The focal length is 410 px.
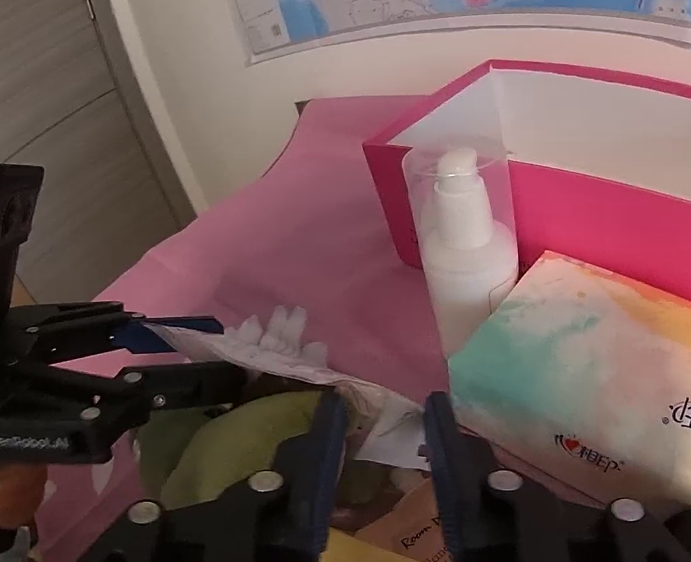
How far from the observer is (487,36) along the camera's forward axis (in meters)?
0.335

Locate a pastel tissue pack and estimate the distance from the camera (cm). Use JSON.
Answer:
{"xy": [613, 363], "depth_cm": 11.4}

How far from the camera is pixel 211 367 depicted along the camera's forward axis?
0.502 ft

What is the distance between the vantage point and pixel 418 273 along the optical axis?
0.274m

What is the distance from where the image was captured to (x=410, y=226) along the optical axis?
253 mm

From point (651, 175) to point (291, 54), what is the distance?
1.779ft

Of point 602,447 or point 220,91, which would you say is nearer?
point 602,447

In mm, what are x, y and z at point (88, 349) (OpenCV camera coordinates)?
(-127, 31, 169)

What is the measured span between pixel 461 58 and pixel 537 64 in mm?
123

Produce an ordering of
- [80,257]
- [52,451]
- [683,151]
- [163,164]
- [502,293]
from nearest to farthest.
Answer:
[52,451]
[502,293]
[683,151]
[80,257]
[163,164]

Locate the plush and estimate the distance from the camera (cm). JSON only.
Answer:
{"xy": [244, 449], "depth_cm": 11.9}

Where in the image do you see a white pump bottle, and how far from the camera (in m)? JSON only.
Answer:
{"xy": [465, 257], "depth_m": 0.160}

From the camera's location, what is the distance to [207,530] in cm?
6.4

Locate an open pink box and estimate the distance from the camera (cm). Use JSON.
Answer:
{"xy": [647, 230], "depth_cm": 13.4}

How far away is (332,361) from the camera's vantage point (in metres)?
0.222

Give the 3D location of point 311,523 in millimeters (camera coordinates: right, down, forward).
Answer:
(-8, 46, 68)

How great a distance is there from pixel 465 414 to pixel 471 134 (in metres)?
0.240

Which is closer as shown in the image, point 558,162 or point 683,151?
point 683,151

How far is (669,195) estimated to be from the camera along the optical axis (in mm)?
120

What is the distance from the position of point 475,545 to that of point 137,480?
0.210 m

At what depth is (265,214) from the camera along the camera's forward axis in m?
0.420
